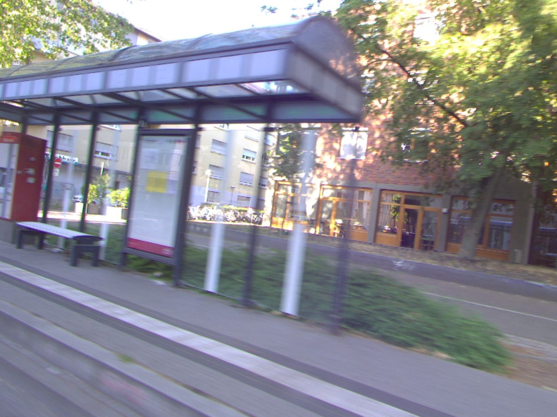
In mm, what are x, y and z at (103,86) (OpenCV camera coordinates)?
(-1935, -1313, 5044)

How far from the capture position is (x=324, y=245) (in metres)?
14.6

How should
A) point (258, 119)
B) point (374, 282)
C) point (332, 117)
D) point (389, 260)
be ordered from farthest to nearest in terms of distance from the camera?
1. point (389, 260)
2. point (374, 282)
3. point (258, 119)
4. point (332, 117)

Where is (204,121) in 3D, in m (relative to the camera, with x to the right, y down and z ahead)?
(-1.00, -1.16, 6.05)

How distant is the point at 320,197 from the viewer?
25.5 meters

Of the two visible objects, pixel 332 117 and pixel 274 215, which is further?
pixel 274 215

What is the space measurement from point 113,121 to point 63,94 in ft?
6.09

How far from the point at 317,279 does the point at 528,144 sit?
766 cm

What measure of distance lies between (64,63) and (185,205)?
229 cm

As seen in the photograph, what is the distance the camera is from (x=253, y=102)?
17.9ft

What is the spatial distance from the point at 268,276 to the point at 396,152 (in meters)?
13.9

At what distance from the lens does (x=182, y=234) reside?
19.8 ft

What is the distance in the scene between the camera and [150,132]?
662 cm

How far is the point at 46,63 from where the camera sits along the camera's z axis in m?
6.51

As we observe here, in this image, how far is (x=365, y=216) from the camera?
78.0 ft

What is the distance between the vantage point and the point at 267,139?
5243 mm

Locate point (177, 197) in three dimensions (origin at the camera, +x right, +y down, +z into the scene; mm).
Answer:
(-1424, -148, 6307)

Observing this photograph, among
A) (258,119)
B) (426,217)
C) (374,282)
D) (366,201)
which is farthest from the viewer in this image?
(366,201)

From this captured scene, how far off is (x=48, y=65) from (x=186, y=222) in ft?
8.82

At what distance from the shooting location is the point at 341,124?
4.67 metres

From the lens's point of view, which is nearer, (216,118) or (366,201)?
(216,118)

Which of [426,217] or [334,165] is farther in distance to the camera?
[334,165]

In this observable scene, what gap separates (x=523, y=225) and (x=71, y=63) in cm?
1885
